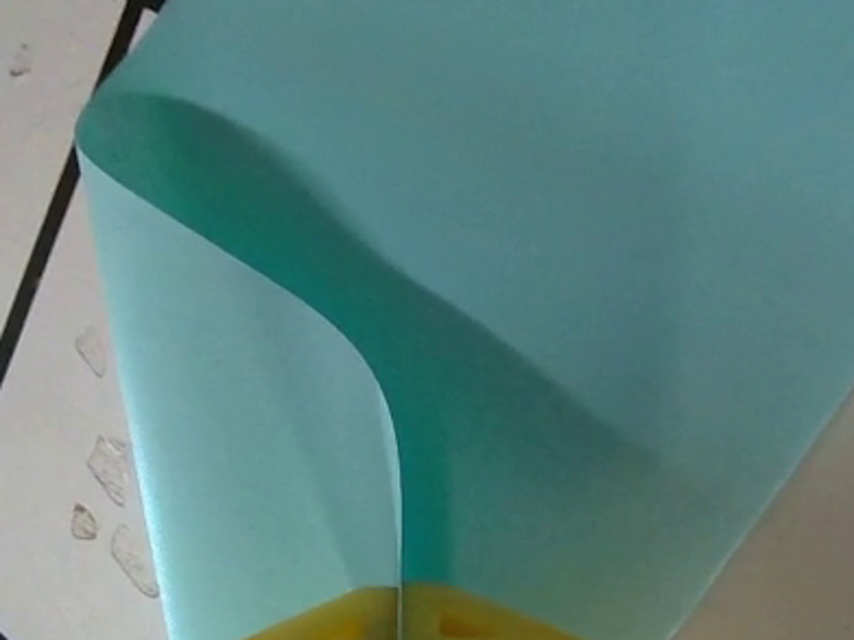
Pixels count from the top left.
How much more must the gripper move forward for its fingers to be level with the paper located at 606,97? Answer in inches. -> 1 in from the fingertips.
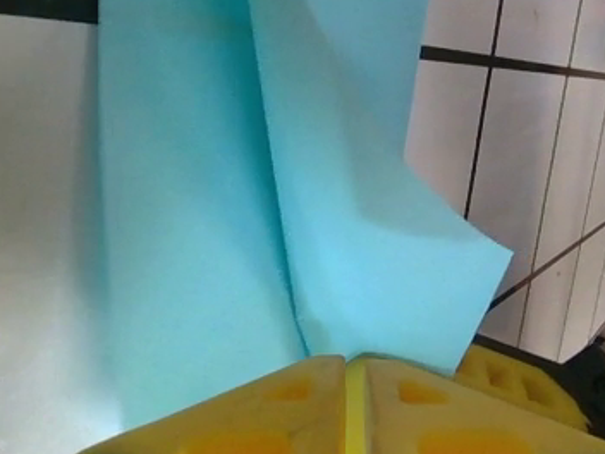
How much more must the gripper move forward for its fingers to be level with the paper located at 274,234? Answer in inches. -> 2 in from the fingertips.
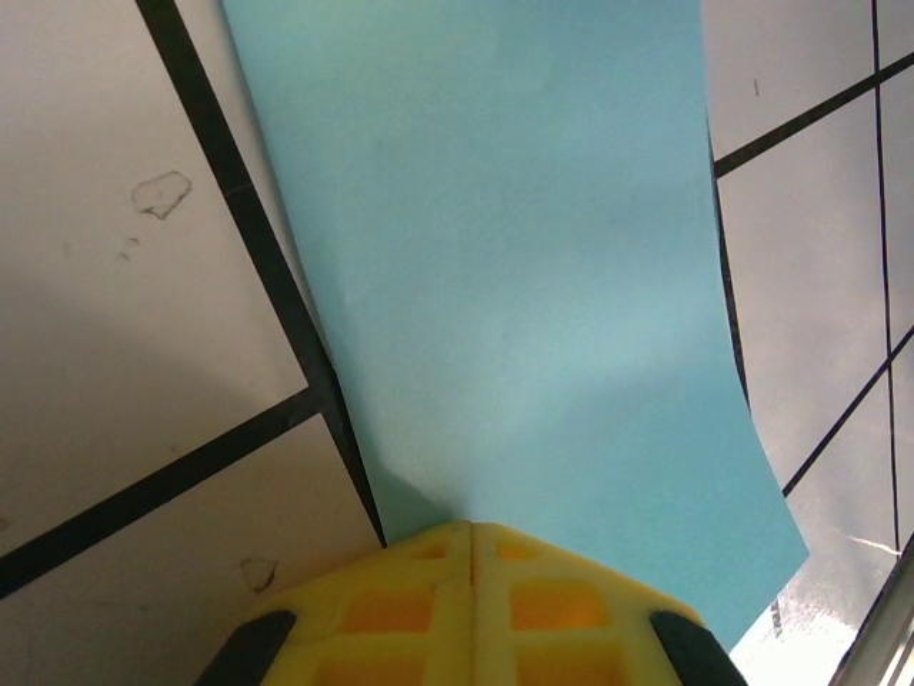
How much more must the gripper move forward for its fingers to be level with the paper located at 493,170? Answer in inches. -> 1 in from the fingertips.
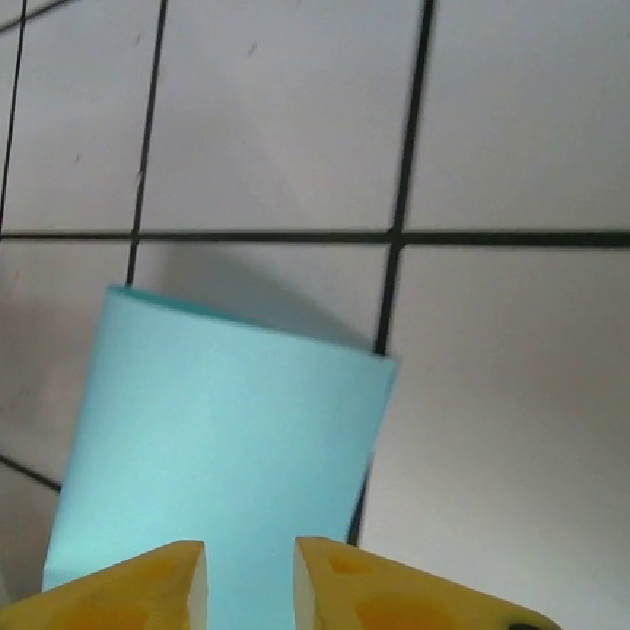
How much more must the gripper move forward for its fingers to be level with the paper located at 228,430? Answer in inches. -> 3 in from the fingertips.
